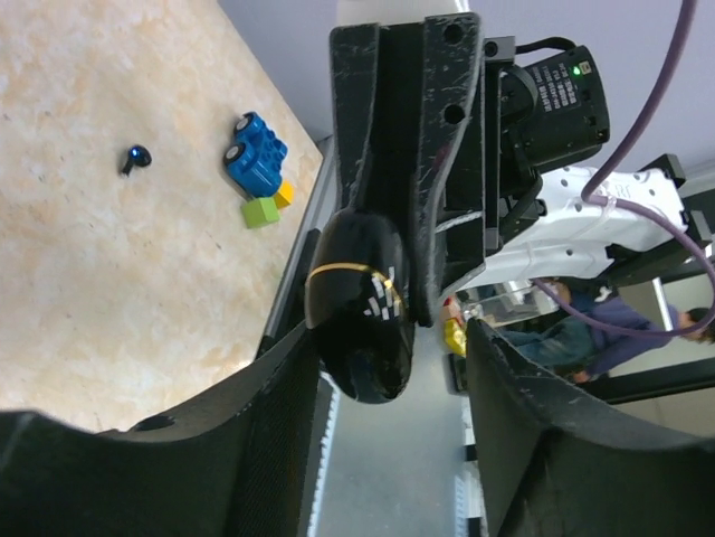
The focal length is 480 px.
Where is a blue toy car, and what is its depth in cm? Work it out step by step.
Position in the image: (255, 156)
Opposite edges: (235, 136), (280, 182)
Size in pixels = √((280 - 235)² + (182 - 136)²) = 64 px
True size ≈ 6.7 cm
Depth = focal length × true size / size in pixels = 480 × 6.7 / 64 = 50.2 cm
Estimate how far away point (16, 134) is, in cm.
30.9
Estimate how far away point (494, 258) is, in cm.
47.3
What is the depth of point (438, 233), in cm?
17.7
